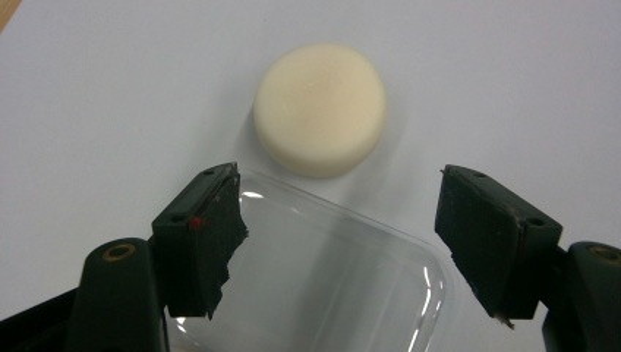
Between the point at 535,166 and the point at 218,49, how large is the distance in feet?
0.643

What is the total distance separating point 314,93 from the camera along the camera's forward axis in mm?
149

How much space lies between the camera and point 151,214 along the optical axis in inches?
7.27

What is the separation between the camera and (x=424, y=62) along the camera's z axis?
0.185m

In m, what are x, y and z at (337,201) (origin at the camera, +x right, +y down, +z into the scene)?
(0.015, 0.014, 0.174)

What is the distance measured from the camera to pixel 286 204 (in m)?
0.176

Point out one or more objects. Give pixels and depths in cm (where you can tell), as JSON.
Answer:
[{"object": "cream foam puck", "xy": [320, 110], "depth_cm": 14.7}, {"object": "clear plastic lid", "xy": [322, 280]}]

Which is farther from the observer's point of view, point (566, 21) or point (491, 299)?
point (566, 21)

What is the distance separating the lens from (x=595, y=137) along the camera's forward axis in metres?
0.165

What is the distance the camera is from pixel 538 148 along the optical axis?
0.548 ft

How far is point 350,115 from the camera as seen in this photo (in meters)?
0.146

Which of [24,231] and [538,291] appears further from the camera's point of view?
[24,231]

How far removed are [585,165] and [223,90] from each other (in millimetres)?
204

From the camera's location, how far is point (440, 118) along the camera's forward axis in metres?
0.177

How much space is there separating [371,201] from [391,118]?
0.161 feet

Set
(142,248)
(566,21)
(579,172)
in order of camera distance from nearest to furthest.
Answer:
(142,248)
(579,172)
(566,21)

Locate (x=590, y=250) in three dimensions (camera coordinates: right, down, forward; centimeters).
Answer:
(5.8, 1.5, 6.5)

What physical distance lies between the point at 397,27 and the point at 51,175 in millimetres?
234
